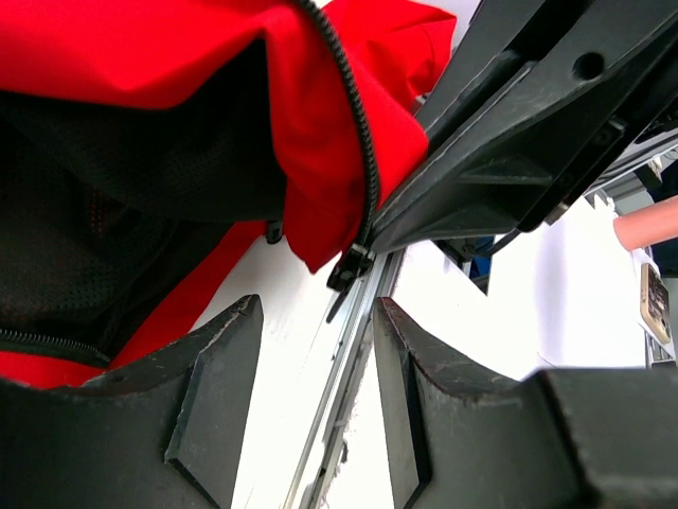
(1) What's the camera's distance to point (x=358, y=256) in centimeters? No need to be exact.
Solution: 12
(2) What's the camera's distance to point (x=323, y=473) in centimeters? No need to be exact.
Solution: 26
(3) What's the camera's distance to point (x=348, y=299) in centimeters? No need to be exact.
Solution: 32
(4) What's the camera's distance to point (x=181, y=165) in centimeters? No need to be exact.
Solution: 15
(5) What's the camera's distance to point (x=127, y=367) in centimeters? No need to be exact.
Solution: 9
(6) What's the camera's distance to point (x=528, y=214) in centimeters? No need to be exact.
Solution: 16
(7) Looking at this photo, what's the depth of point (x=281, y=108) in centimeters? No need to be exact.
Solution: 10
(8) Between point (x=127, y=367) and point (x=348, y=299), how far is it in centimeters? No need to be exact.
Solution: 24
